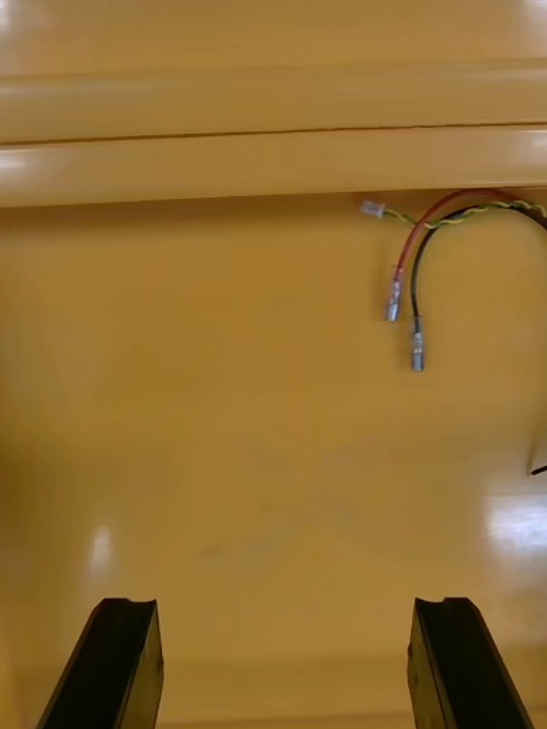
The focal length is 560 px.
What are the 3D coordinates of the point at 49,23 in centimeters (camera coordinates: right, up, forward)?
(-7.5, 11.5, 18.4)

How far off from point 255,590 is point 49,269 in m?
0.171

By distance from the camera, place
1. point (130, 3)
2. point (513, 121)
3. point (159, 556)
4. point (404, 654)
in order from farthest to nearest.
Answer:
point (404, 654) → point (159, 556) → point (130, 3) → point (513, 121)

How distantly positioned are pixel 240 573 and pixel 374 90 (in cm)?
21.4

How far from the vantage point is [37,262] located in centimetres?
21.3

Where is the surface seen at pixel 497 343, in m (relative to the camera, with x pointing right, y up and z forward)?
(0.091, 0.009, 0.225)

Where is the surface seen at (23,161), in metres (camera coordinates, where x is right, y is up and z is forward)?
(-0.063, 0.051, 0.140)

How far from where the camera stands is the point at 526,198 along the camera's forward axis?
0.672 feet

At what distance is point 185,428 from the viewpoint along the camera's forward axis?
0.238m

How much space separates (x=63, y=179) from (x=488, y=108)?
0.356 ft

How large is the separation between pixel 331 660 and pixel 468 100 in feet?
0.858

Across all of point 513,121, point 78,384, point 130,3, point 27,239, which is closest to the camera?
point 513,121

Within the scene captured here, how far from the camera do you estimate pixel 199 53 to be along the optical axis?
187 mm

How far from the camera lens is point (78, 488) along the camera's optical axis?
0.813ft

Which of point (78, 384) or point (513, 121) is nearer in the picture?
point (513, 121)

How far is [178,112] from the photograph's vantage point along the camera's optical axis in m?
0.136

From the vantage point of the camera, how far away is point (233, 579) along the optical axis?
0.872 feet

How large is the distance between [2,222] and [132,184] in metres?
0.093

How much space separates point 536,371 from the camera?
23.0 cm

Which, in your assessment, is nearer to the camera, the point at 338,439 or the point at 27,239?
the point at 27,239

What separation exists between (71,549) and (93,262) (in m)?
0.133

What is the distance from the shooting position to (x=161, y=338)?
224 millimetres

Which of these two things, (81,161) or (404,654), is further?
(404,654)
